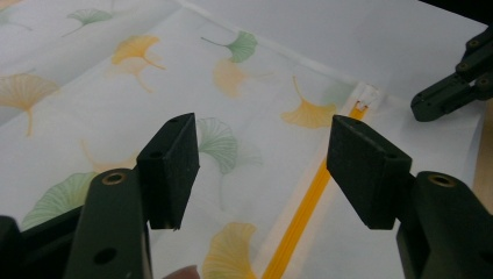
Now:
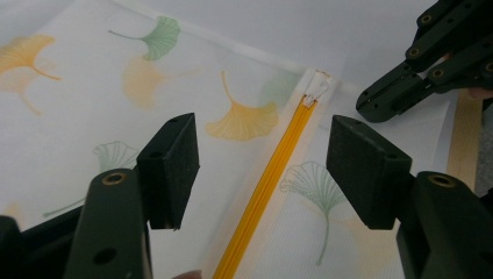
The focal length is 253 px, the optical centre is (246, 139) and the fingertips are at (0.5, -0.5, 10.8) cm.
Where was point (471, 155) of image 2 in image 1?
out of view
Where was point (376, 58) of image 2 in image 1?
[415, 79]
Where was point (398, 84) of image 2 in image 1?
[449, 88]
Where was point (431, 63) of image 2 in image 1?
[477, 75]
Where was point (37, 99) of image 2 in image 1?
[149, 81]
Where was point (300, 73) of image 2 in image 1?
[354, 85]
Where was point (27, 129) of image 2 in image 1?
[142, 102]
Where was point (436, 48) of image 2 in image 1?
[482, 64]
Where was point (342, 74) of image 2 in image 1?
[387, 89]
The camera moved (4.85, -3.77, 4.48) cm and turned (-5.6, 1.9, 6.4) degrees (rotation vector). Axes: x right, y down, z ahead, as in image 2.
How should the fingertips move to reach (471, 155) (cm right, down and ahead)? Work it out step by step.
Same point in image 1: out of view, so can't triangulate
Depth ~ 18.2 cm
Right of the camera = (x - centre x) * depth / focal length = (471 - 246) * 18.2 / 253 = 16.2 cm
Down from the camera = (y - centre y) * depth / focal length = (155 - 139) * 18.2 / 253 = 1.2 cm
Offset = (right, down, depth) - fingertips = (16.2, 1.2, 18.2) - (0.5, -0.5, 10.8) = (15.7, 1.7, 7.4) cm
Between the fingers? no
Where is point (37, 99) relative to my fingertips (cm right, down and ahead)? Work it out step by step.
Same point in image 1: (149, 81)
Lens distortion: small
Corrected for the turn = (149, 81) rotated by (5.6, -1.9, -6.4) degrees = (129, 66)
Parallax in x = 129 - 37 = 92 px
Pixels from centre = 129 - 246 = -117 px
Depth = (focal length * move right - pixels from centre * move ahead) / parallax = (253 * 4.85 - (-117) * 4.48) / 92 = (1227.05 - (-524.16)) / 92 = 1751.21 / 92 = 19.0 cm
Right of the camera ~ -15.9 cm
Down from the camera ~ -3.1 cm
Offset = (right, down, depth) - fingertips = (-15.9, -3.1, 19.0) - (0.5, -0.5, 10.8) = (-16.4, -2.6, 8.2) cm
Between the fingers? no
